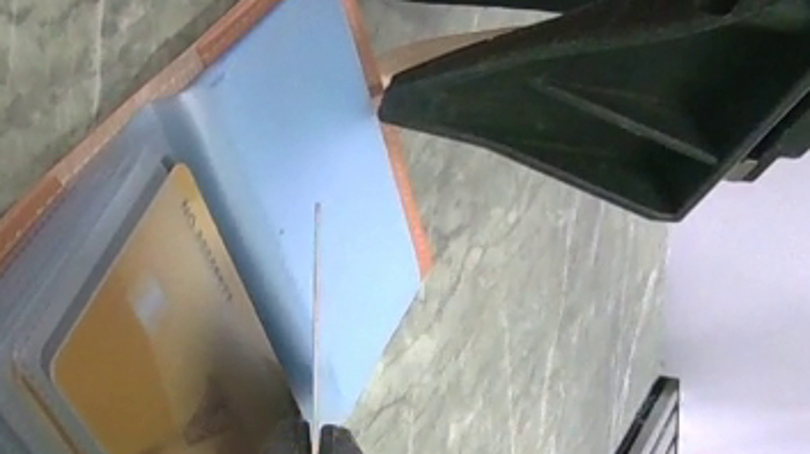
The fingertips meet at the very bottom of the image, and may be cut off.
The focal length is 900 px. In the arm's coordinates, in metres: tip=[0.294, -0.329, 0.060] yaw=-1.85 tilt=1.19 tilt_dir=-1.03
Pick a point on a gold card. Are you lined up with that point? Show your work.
Gold card: pixel (168, 372)
Spot straight below the gripper: (187, 425)
Error right in the picture: about -0.004 m
Error up in the picture: about 0.010 m
Picture right, in the arm's axes = (cos(yaw), sin(yaw)) = (cos(-1.85), sin(-1.85)) = (-0.276, -0.961)
Picture up, in the arm's axes = (-sin(yaw), cos(yaw)) = (0.961, -0.276)
Move = error right * picture right + error up * picture up = -0.004 * (-0.276, -0.961) + 0.010 * (0.961, -0.276) = (0.011, 0.001) m
Goal = tip + move = (0.294, -0.329) + (0.011, 0.001) = (0.305, -0.328) m
Length of the move = sqrt(0.011^2 + 0.001^2) = 0.011 m
Lined up (within 0.02 m)? 0.011 < 0.02, so yes
